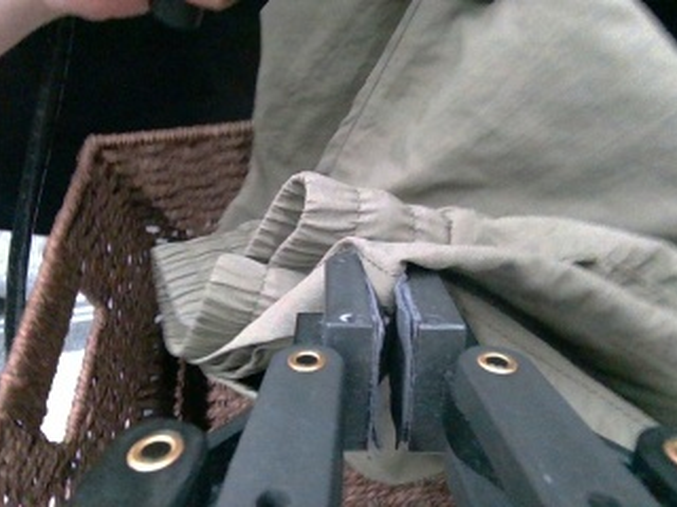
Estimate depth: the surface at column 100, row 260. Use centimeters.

25.8

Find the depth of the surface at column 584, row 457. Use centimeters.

4.8

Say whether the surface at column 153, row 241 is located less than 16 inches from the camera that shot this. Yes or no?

Yes.

